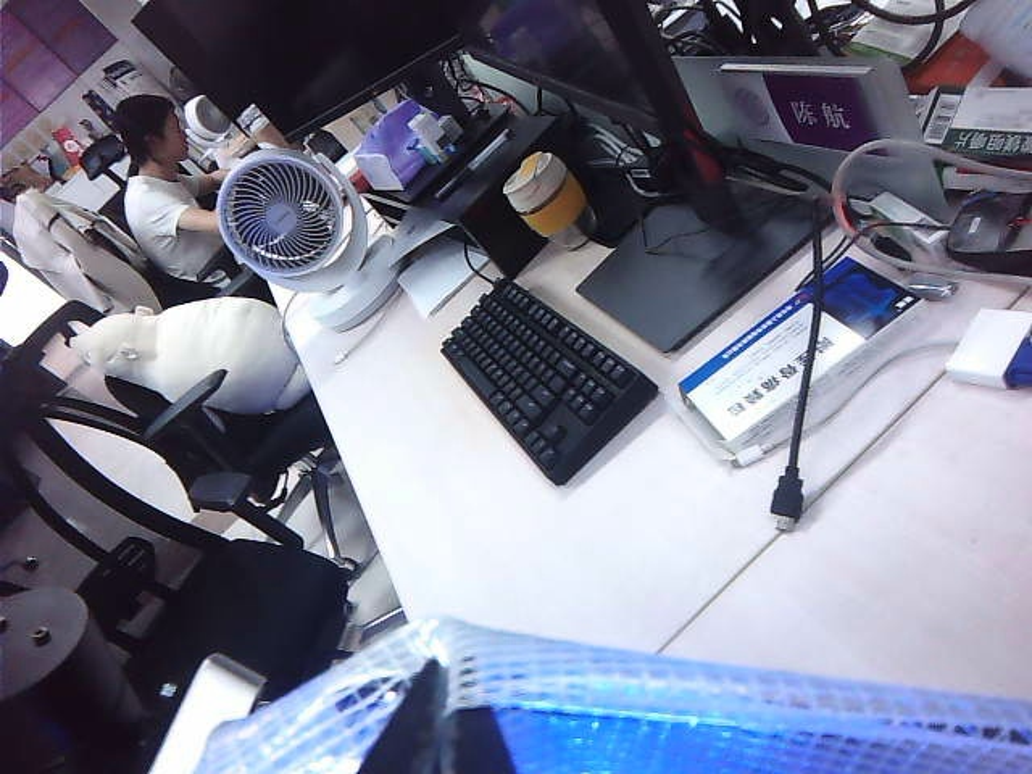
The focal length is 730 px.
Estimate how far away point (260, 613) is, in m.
1.434
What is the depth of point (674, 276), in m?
0.802
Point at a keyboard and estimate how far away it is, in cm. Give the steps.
Position in the image: (557, 387)
Edge pixels: (497, 417), (583, 331)
Apparent span = sqrt((583 - 497)^2 + (417 - 331)^2) = 122 px
Actual span ≈ 13.3 cm
Depth = focal length * actual span / apparent span = 730 * 13.3 / 122 = 79.6 cm
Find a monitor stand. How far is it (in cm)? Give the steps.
Position in the image: (665, 286)
Edge pixels: (620, 320), (768, 193)
Apparent span = sqrt((768 - 620)^2 + (320 - 193)^2) = 195 px
Actual span ≈ 20.9 cm
Depth = focal length * actual span / apparent span = 730 * 20.9 / 195 = 78.2 cm
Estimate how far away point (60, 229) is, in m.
2.409
